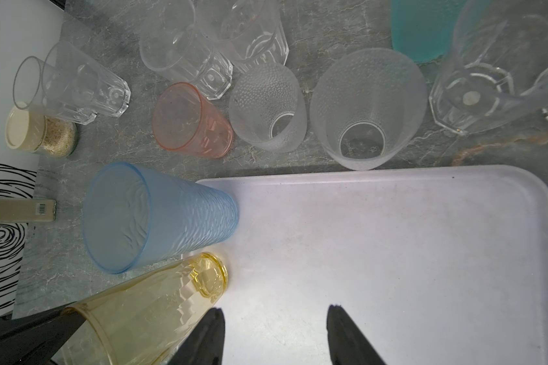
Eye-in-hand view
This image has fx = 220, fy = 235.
Prompt: Suppose the blue tumbler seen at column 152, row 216 gets bumped rightward in the photo. Does that move it toward the centre?
Response: yes

Prompt: If a printed copy of the photo were rotated by 180 degrees once, where would the blue tumbler be, left or right?
Response: right

